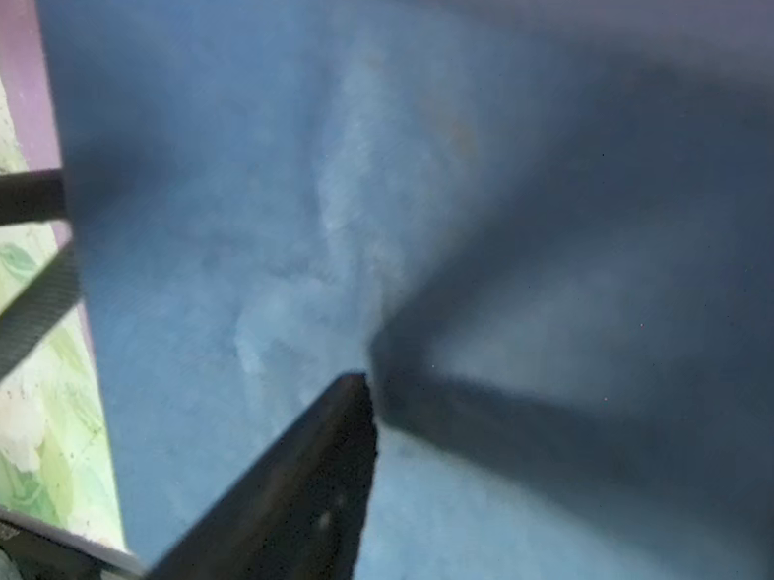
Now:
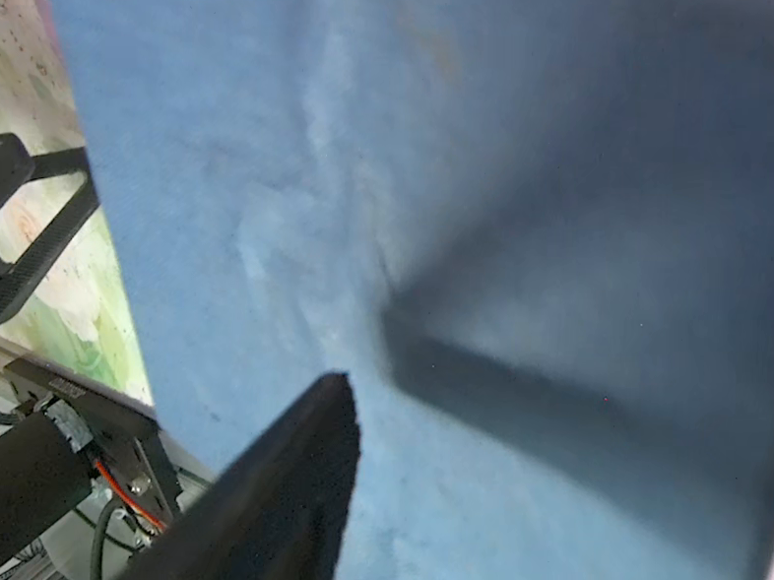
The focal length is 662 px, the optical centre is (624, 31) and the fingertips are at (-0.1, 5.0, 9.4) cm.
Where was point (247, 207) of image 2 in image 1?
[248, 298]
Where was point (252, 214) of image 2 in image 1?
[253, 305]
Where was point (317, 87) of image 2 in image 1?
[333, 172]
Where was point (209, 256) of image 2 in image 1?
[201, 354]
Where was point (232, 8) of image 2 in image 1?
[250, 101]
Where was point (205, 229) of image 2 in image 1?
[199, 325]
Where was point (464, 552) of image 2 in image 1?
out of view
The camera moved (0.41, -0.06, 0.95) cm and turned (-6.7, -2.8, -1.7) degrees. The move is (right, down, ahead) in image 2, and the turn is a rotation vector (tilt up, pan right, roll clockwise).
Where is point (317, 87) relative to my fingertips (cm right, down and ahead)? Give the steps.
Match in image 1: (333, 172)
Lens distortion: small
Without the rotation = (333, 172) rotated by (6.7, 2.8, 1.7) degrees = (373, 83)
Disparity in x = 373 - 317 = 56 px
Pixels from centre = 373 - 624 = -251 px
Depth = (focal length · move right - pixels from centre · move ahead) / disparity = (662 · 0.41 - (-251) · 0.95) / 56 = (271.42 - (-238.45)) / 56 = 509.87 / 56 = 9.1 cm
Right of the camera = (x - centre x) · depth / focal length = (317 - 624) · 9.1 / 662 = -4.2 cm
Down from the camera = (y - centre y) · depth / focal length = (87 - 31) · 9.1 / 662 = 0.8 cm
Offset = (right, down, depth) - fingertips = (-4.2, 0.8, 9.1) - (-0.1, 5.0, 9.4) = (-4.1, -4.2, -0.3) cm
Between the fingers? no
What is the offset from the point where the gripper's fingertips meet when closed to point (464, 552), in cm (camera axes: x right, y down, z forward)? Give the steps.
Match in image 1: out of view, so can't triangulate
Depth by eye ≈ 10.3 cm
Right of the camera ≈ -2.5 cm
Down from the camera ≈ 7.6 cm
Offset = (right, down, depth) - fingertips = (-2.5, 7.6, 10.3) - (-0.1, 5.0, 9.4) = (-2.4, 2.6, 0.9) cm
Between the fingers? no
